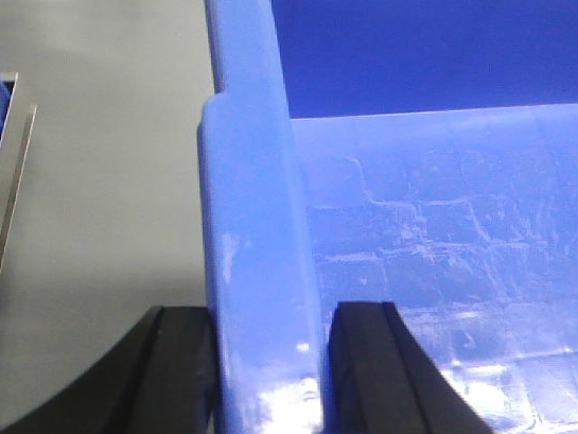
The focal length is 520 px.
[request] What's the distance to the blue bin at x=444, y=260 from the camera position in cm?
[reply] 30
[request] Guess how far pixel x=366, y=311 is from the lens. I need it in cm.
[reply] 10
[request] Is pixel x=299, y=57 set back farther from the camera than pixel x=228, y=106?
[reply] Yes.
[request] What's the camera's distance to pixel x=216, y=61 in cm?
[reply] 13
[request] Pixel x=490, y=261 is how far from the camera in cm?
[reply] 30
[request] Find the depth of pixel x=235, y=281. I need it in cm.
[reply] 11
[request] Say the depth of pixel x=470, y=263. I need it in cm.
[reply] 30
